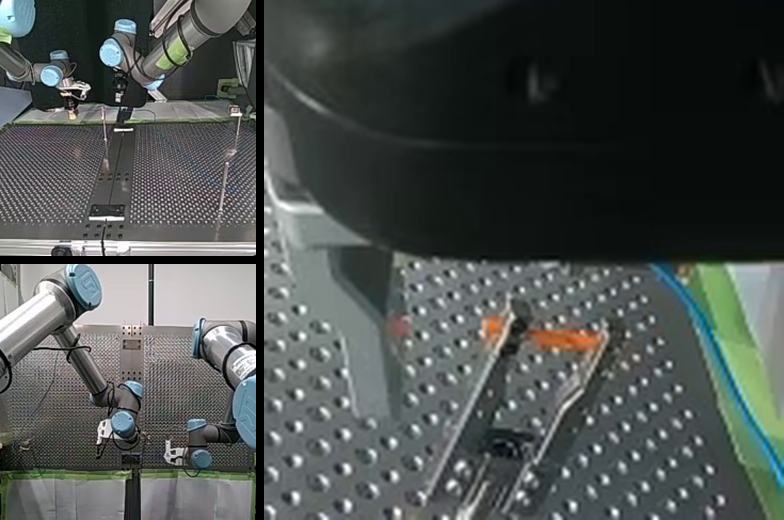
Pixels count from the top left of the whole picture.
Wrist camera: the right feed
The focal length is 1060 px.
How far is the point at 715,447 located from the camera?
52.5 centimetres

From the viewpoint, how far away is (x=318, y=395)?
0.451 metres

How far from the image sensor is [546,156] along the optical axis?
8.6 cm

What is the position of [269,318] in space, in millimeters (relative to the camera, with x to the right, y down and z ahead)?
(-117, 27, 486)

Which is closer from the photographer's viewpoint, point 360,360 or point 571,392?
point 360,360

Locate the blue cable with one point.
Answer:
(778,472)

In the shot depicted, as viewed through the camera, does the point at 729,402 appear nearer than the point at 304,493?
No

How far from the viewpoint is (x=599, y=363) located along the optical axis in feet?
0.848

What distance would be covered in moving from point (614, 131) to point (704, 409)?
484 millimetres

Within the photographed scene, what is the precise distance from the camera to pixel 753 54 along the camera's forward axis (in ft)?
0.260

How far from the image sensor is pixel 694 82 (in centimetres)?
8.1

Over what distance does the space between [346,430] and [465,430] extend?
0.623 feet

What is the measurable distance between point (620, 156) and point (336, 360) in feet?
1.326

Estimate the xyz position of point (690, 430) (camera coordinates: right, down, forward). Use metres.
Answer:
(0.084, 0.085, 0.531)

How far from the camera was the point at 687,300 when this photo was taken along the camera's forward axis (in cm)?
64.1

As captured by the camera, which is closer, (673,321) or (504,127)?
(504,127)

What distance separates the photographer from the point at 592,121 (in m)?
0.083

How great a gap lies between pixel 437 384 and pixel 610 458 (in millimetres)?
87
